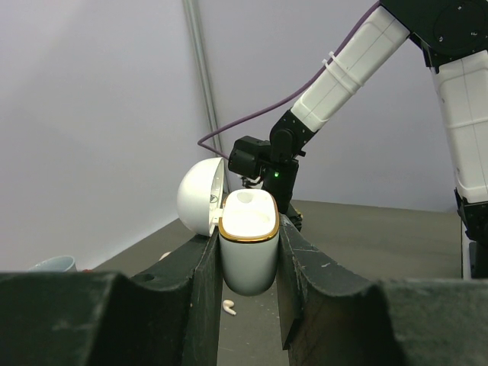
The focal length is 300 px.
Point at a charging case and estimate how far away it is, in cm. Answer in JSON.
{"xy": [246, 219], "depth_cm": 11.5}
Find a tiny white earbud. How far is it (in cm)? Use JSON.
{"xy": [227, 304], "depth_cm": 49.6}
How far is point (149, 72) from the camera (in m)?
0.831
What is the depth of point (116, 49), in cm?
74.6
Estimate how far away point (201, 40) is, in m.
0.953
